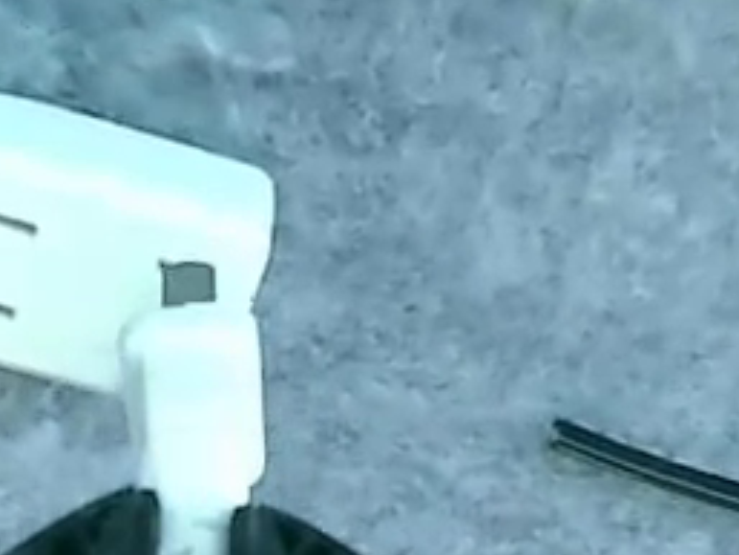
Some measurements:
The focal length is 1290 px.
1. Given 10 centimeters, is the outlet block seen at 56,228 nearer the camera than that?
[1] Yes [2] No
[2] No
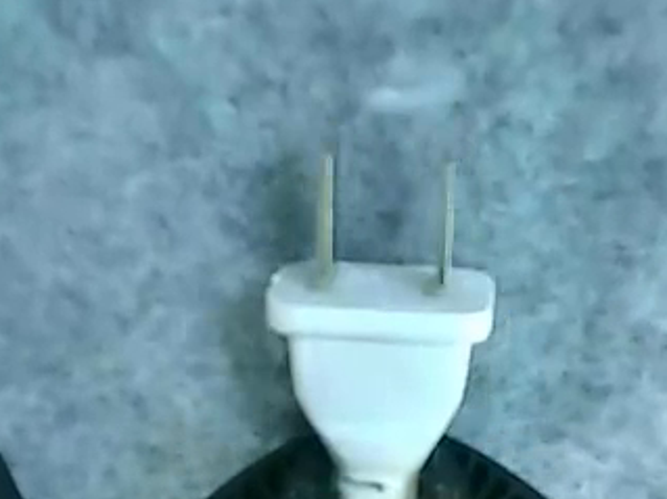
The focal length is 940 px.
2. Given 20 centimeters, is the white two-prong plug seen at 381,341 nearer the camera than that?
[1] No [2] Yes
[2] Yes
